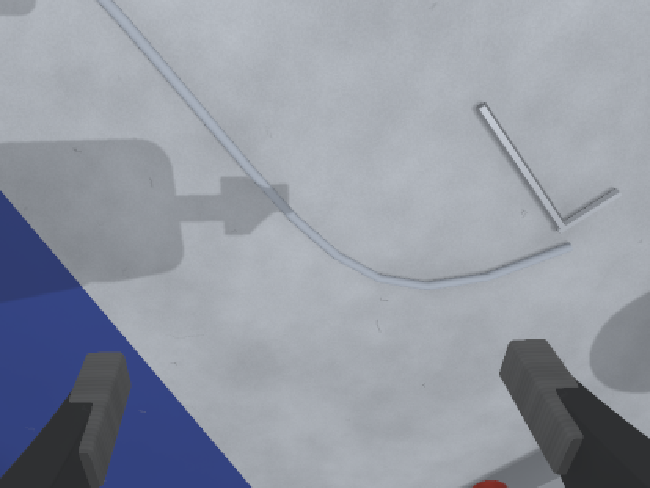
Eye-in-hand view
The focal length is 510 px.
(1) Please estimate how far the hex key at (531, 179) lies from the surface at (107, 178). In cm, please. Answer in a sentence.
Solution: The direct distance between the hex key at (531, 179) and the surface at (107, 178) works out to 17.1 centimeters.
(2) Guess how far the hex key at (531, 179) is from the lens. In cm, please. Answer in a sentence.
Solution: The hex key at (531, 179) is at a depth of 22.0 centimeters.
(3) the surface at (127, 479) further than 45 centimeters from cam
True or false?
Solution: false
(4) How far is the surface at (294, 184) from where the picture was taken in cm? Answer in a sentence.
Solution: The distance between the lens and the surface at (294, 184) is 21.4 centimeters.
